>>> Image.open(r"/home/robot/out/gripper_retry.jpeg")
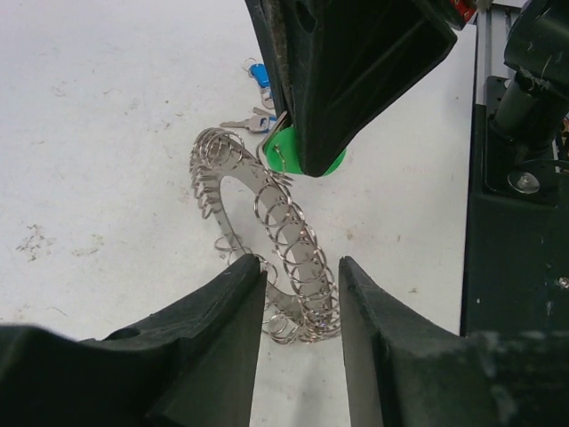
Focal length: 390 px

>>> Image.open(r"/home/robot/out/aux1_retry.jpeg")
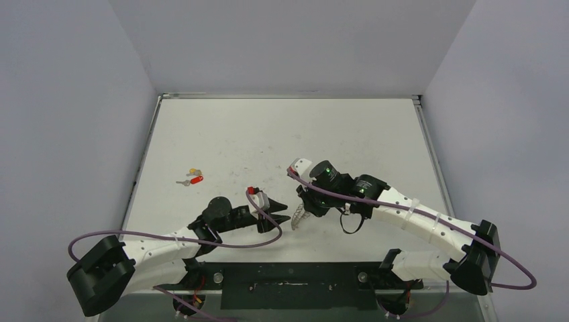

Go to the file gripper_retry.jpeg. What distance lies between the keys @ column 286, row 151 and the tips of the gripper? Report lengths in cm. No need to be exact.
5 centimetres.
